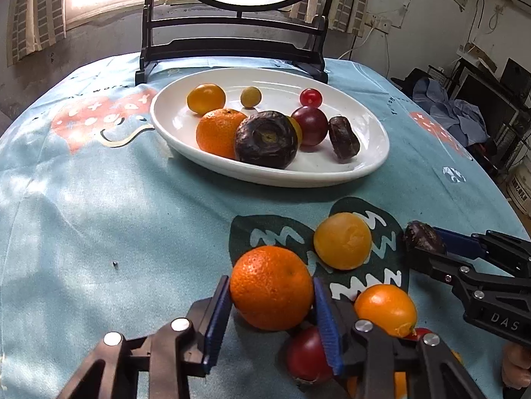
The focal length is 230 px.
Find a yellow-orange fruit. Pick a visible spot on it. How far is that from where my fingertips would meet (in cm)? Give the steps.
Where the fingertips would meet: pixel (270, 282), depth: about 13.1 cm
Yellow-orange fruit: pixel (343, 240), depth: about 13.5 cm
Forward = object depth - fingertip depth = 13.5 - 13.1 = 0.4 cm
Right of the fingertips: about 4.3 cm
Down from the fingertips: about -2.3 cm
Straight-line distance = sqrt(forward^2 + right^2 + down^2) = sqrt(0.4^2 + 4.3^2 + (-2.3)^2) = 4.9 cm
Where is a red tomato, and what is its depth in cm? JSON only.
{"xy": [307, 355], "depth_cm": 9.5}
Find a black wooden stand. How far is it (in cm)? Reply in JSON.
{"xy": [233, 52], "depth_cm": 36.4}
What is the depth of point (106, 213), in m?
0.141
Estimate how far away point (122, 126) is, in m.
0.205
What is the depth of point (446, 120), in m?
0.777
